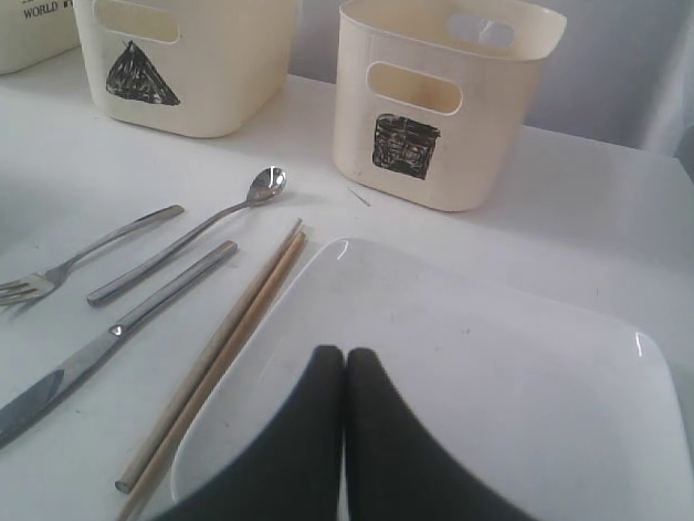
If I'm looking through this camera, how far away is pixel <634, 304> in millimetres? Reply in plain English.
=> About 422 mm.
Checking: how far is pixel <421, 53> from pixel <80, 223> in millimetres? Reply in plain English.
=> Around 287 mm.
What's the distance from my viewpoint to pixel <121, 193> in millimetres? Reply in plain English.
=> Maybe 455 mm.
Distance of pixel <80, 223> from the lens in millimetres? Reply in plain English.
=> I'd estimate 414 mm.
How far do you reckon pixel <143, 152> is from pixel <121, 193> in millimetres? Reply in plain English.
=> Somewhere around 76 mm.
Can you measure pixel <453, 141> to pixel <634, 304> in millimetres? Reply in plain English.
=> About 188 mm.
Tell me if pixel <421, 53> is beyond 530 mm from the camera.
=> No
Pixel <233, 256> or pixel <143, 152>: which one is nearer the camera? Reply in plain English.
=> Pixel <233, 256> is closest.
